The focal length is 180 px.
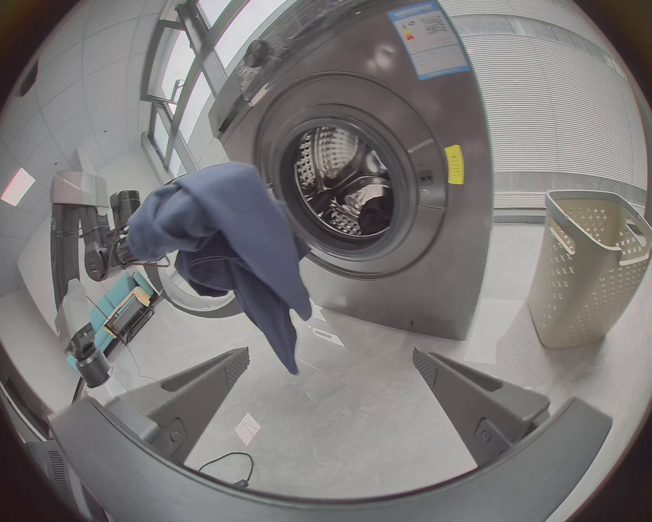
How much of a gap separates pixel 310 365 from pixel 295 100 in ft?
2.435

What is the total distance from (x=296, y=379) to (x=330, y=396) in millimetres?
148

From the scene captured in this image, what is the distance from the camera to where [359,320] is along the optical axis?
0.657 meters

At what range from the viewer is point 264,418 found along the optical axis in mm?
449

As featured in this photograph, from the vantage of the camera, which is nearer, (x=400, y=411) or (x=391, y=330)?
(x=400, y=411)

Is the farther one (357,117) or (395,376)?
(395,376)

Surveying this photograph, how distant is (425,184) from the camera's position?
24.3cm

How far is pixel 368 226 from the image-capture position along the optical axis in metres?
0.468

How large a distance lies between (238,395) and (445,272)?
0.818 metres

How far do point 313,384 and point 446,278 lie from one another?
1.661ft

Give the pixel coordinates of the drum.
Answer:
(354, 193)

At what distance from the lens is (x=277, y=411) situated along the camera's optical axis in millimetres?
460

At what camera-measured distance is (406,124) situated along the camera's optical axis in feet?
0.656

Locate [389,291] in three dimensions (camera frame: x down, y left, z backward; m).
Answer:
(0.083, -0.165, -0.447)

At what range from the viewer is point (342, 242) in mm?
501

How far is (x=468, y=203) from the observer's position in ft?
0.704

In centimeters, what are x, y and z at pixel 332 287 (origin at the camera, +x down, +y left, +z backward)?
(9.2, -1.9, -59.9)

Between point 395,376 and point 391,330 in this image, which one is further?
point 391,330
